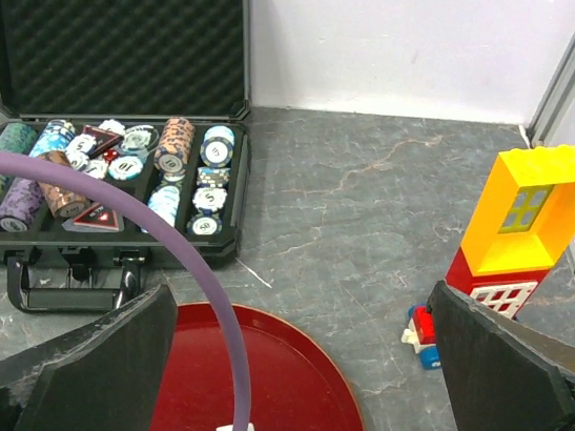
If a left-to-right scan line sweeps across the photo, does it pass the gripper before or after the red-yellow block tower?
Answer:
before
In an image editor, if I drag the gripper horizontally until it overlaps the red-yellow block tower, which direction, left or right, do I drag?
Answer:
right
